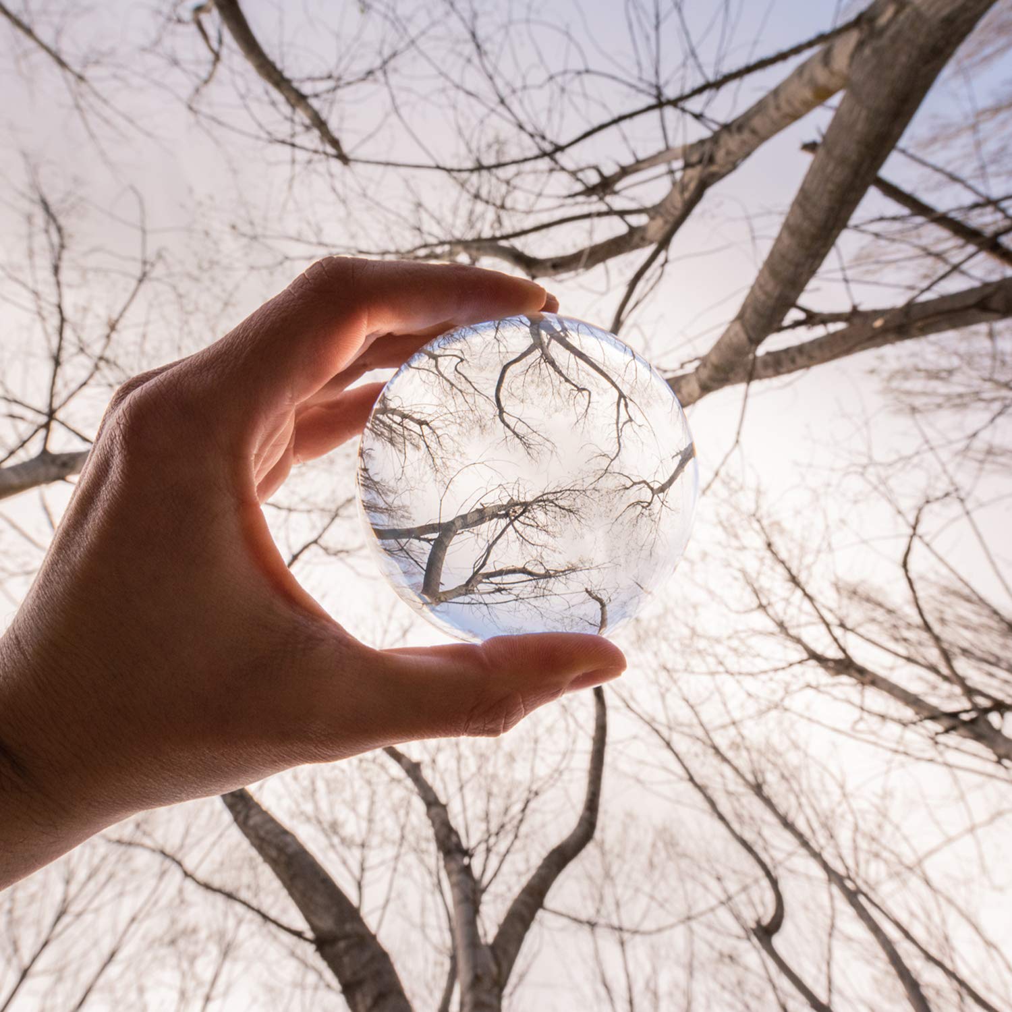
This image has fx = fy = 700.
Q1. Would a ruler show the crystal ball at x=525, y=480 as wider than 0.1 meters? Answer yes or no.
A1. No.

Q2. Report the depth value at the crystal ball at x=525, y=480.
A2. About 0.156 meters.

